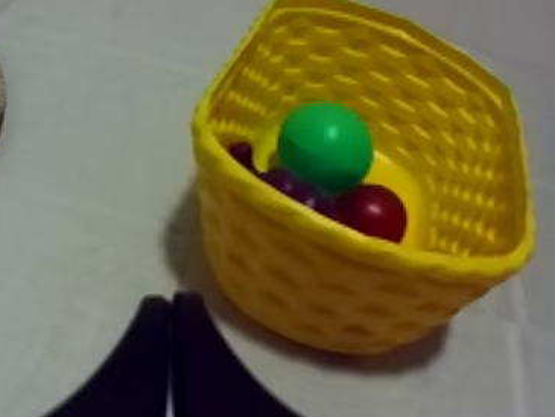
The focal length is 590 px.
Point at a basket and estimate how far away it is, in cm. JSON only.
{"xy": [353, 288], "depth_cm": 25.2}
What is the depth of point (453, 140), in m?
0.388
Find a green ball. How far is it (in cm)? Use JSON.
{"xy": [324, 145], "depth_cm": 35.6}
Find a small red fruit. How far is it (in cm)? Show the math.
Pixel: (370, 213)
Edge pixels: (338, 200), (406, 219)
Size in pixels = √((406 - 338)² + (219 - 200)²) = 71 px
Physical size ≈ 4.3 cm
Distance from the camera = focal length · physical size / size in pixels = 590 · 4.3 / 71 = 35.7 cm
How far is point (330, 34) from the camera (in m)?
0.392
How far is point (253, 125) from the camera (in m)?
0.373
